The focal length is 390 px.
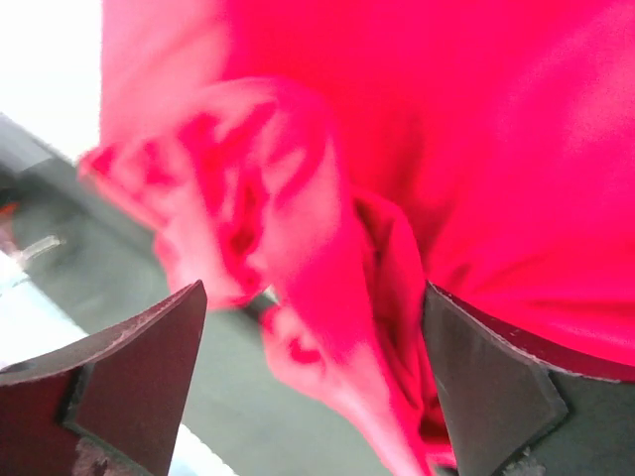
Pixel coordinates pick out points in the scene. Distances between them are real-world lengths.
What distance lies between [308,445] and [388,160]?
0.582 feet

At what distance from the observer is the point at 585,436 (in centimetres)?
5.9

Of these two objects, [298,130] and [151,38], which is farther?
[151,38]

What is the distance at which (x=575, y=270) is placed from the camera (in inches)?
6.47

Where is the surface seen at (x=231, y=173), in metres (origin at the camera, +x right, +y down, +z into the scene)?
(-0.044, -0.034, 0.202)

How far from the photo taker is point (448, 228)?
0.603 feet

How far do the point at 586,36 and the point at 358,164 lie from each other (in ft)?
0.332

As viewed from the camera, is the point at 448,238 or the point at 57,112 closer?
the point at 448,238

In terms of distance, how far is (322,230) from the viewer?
173 mm

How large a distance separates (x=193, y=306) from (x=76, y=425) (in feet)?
0.218

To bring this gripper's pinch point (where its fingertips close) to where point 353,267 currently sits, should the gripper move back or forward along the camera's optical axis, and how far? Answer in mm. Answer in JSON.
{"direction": "forward", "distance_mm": 21}

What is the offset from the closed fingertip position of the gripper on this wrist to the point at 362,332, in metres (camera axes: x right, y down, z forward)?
(0.022, 0.020, 0.019)

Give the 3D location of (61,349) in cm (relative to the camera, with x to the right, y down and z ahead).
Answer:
(-5.8, 2.5, 8.7)

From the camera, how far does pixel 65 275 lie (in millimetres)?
313

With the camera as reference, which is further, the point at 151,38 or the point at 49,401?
the point at 151,38

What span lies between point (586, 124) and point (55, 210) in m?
0.343

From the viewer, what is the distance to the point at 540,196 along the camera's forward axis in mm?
165

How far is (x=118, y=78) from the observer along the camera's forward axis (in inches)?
9.67

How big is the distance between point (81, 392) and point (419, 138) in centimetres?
16.1

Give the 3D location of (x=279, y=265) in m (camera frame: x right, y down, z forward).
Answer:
(-0.017, 0.012, 0.183)

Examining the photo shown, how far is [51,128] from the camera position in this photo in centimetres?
28.4

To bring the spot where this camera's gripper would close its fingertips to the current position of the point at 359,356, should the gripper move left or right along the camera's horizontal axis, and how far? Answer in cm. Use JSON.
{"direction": "right", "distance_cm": 2.1}

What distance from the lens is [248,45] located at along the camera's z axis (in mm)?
201

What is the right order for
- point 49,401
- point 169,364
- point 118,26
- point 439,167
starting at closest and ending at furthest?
point 49,401 → point 169,364 → point 439,167 → point 118,26

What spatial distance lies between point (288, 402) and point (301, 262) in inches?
4.27

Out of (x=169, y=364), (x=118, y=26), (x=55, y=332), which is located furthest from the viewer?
(x=55, y=332)

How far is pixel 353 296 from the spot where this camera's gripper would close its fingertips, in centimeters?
2.9
